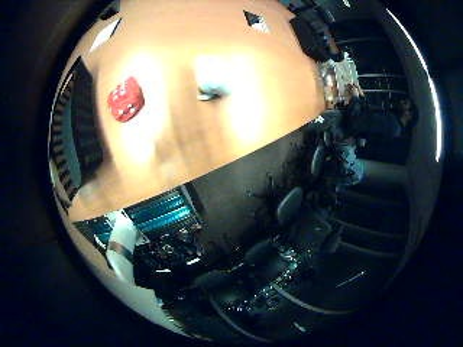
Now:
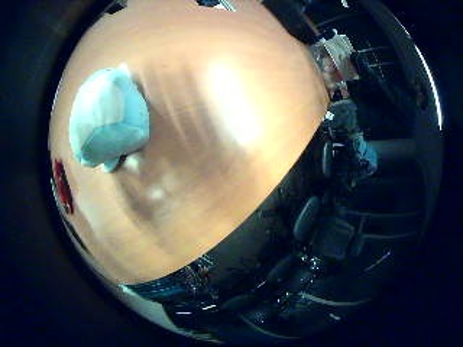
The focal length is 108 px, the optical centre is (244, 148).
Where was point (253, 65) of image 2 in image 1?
[271, 75]
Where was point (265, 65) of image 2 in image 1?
[278, 75]
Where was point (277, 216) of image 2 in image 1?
[263, 202]
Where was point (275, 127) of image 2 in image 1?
[276, 110]
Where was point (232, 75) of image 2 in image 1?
[260, 78]
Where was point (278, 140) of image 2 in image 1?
[276, 117]
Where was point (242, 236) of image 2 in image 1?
[230, 211]
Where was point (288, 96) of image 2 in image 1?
[288, 96]
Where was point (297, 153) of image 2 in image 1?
[286, 130]
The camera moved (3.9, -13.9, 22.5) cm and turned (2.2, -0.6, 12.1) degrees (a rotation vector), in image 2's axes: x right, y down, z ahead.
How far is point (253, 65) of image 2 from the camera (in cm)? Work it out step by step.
Match in image 1: (271, 75)
Lens distortion: too large to triangulate
Estimated depth ≈ 24.8 cm
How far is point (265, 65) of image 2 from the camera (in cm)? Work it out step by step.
Match in image 1: (278, 75)
Lens distortion: too large to triangulate
Estimated depth ≈ 27.5 cm
